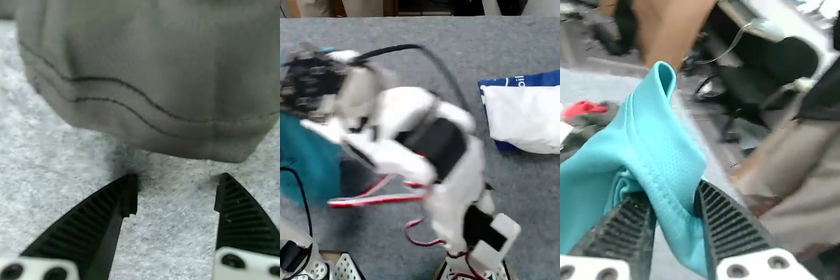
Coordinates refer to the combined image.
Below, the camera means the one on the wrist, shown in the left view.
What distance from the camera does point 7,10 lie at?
66mm

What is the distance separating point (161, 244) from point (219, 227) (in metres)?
0.07

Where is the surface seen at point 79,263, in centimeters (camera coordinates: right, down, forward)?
(-1.8, 3.6, 7.9)

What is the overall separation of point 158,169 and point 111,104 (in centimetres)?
4.6

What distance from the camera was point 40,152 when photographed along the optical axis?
10.1cm

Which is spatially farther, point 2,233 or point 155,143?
point 2,233

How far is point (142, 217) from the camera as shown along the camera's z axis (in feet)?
0.43

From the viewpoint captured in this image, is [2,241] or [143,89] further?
[2,241]

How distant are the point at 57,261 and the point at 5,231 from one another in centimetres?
6.9

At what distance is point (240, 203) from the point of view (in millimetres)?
100

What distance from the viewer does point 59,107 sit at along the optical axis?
78 mm

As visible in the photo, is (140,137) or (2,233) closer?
(140,137)

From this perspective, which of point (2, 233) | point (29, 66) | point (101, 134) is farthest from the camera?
point (2, 233)

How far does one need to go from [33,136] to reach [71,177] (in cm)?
2.4

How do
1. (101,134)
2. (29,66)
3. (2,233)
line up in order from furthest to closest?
(2,233) > (101,134) > (29,66)

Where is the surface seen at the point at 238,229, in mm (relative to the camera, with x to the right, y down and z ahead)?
(33, 30, 89)

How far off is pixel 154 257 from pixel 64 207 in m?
0.07

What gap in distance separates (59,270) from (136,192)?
1.90 inches

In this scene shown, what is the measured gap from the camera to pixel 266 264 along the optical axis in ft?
0.24

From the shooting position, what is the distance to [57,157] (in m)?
0.10

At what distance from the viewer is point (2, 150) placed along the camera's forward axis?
99 millimetres

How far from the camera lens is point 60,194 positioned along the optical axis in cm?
11.7

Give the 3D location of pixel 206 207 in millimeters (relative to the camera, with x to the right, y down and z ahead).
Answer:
(33, 33, 131)
